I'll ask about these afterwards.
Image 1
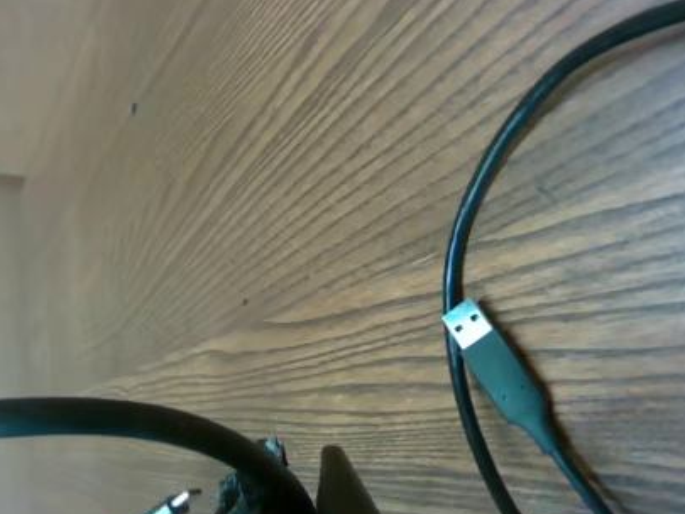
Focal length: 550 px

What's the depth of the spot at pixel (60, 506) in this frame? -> 671 mm.
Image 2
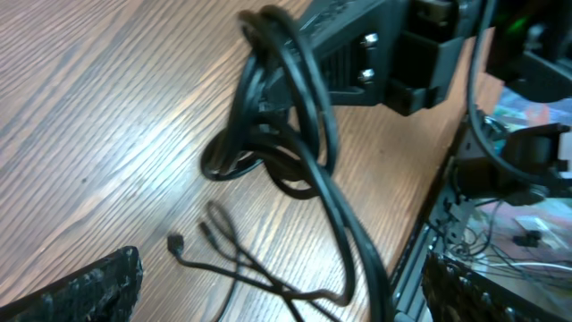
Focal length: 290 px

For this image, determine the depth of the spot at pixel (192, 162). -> 340 mm.
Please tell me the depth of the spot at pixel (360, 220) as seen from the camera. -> 406 mm.
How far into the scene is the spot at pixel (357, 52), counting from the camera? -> 161 mm.
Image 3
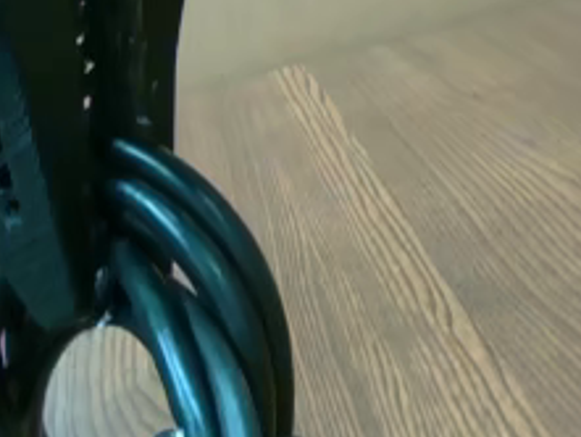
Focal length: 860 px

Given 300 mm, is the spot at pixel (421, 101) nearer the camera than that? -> No.
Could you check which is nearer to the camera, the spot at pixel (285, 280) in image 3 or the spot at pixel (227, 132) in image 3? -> The spot at pixel (285, 280) in image 3.
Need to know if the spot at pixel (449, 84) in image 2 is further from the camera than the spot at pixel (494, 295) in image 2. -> Yes.
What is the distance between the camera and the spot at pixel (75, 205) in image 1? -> 614 mm.
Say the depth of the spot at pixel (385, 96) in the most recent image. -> 804 mm.
